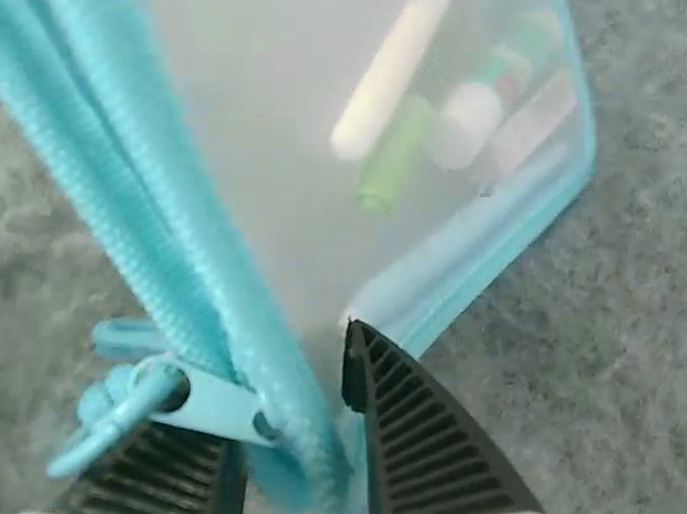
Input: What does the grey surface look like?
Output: It is mottled with lighter and darker grey patches.
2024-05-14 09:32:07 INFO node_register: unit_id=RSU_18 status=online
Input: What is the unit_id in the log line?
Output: RSU_18
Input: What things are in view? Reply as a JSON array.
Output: ["translucent pouch with blue edging", "blue zipper pull", "pen-like items", "black gripper fingers", "grey surface"]
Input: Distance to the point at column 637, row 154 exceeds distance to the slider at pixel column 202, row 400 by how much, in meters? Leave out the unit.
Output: 0.154
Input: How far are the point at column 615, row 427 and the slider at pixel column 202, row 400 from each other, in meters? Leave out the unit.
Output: 0.190
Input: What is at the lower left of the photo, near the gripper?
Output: It is a light blue zipper pull with a ring-like loop.
